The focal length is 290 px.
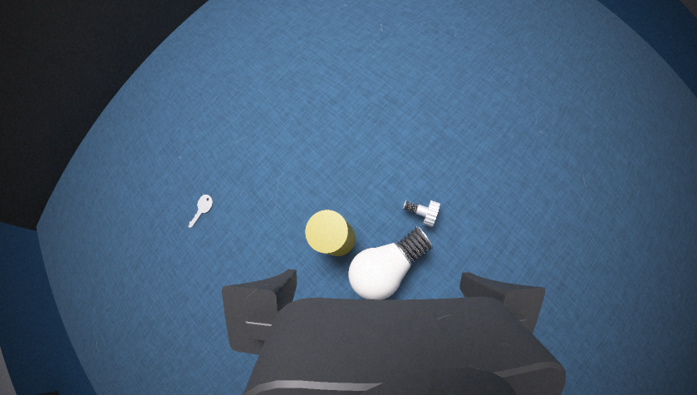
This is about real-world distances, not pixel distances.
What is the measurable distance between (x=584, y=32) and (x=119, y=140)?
78.1 centimetres

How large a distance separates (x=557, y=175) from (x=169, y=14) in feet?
2.15

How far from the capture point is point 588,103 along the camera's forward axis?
282mm

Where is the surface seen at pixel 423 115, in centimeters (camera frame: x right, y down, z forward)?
(8.3, -9.1, 31.0)

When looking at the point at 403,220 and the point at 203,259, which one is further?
the point at 203,259

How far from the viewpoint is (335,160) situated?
1.025 ft

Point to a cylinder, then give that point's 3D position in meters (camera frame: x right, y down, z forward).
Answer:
[330, 234], at (-0.015, 0.030, 0.241)

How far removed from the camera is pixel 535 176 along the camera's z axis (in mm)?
275

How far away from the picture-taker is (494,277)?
25.8 centimetres

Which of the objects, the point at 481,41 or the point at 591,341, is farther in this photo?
the point at 481,41

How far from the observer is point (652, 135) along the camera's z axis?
0.26m

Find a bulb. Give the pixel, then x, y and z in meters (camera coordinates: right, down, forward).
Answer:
(386, 265), at (0.031, 0.056, 0.236)

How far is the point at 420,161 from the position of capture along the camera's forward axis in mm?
298

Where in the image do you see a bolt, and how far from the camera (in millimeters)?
(424, 211), 268 millimeters

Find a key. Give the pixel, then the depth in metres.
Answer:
[202, 208], 0.320 metres

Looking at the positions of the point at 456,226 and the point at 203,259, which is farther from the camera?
the point at 203,259

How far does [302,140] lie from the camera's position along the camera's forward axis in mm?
324

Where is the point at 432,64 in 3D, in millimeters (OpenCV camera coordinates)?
(103, -162, 325)

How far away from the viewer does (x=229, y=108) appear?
35.3cm

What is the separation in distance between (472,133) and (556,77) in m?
0.16

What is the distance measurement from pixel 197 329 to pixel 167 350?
6.4 centimetres
